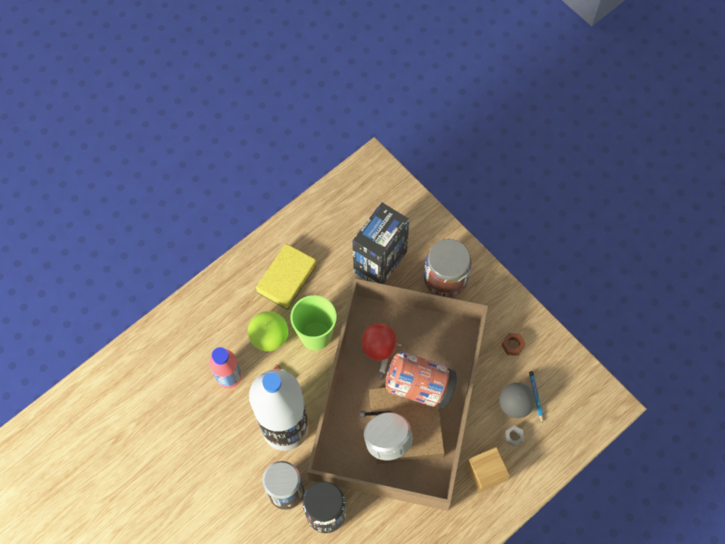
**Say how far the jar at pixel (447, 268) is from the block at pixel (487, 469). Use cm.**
About 38 centimetres

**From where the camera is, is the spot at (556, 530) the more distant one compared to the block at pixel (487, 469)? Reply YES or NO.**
YES

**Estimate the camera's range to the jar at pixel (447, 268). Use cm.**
About 202 centimetres

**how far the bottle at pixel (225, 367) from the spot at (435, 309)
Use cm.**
About 43 centimetres

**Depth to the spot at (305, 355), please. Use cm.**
About 207 centimetres

